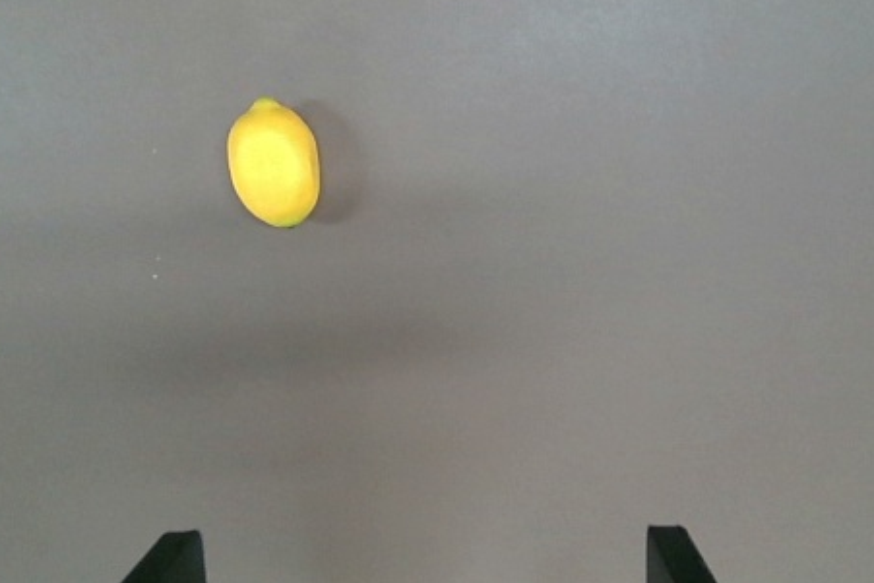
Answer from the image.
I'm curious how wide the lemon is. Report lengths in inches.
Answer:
2.4in
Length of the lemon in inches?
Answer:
3.4in
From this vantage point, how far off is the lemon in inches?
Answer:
20.0in
